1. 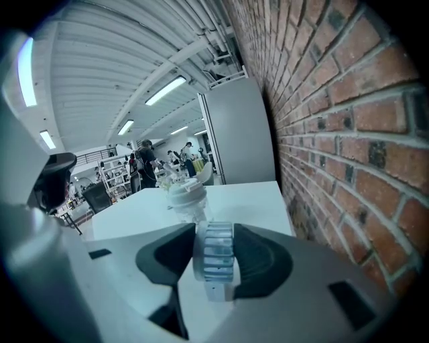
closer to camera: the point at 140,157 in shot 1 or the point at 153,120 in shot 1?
The point at 140,157 in shot 1.
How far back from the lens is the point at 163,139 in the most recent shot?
About 170.3 in.
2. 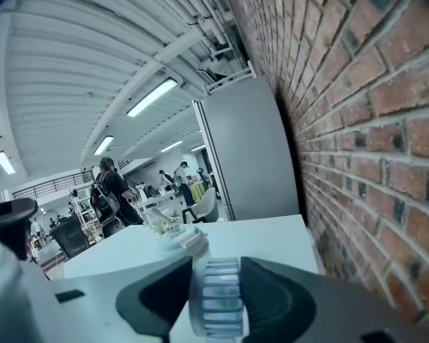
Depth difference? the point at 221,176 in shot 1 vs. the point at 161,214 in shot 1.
About 24.4 in.
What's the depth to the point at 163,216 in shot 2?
About 9.1 in.
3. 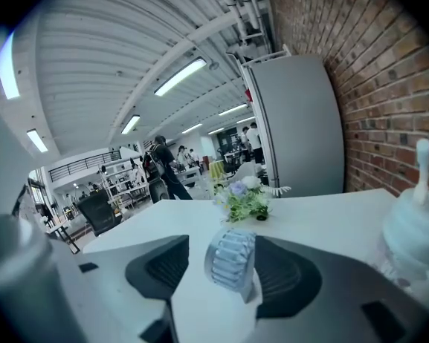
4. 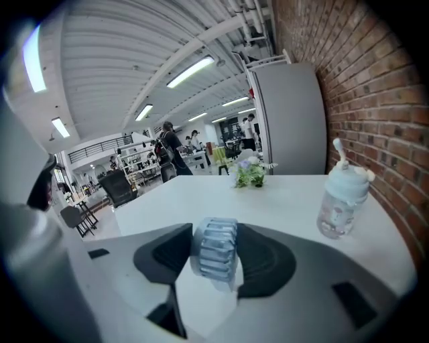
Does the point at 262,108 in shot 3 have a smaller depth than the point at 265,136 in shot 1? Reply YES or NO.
YES.
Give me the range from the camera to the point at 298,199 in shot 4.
About 11.4 in.
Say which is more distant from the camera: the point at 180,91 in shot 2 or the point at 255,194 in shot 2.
The point at 180,91 in shot 2.
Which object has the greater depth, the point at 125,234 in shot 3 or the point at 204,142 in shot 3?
The point at 204,142 in shot 3.
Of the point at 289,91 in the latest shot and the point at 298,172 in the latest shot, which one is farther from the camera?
The point at 298,172 in the latest shot.
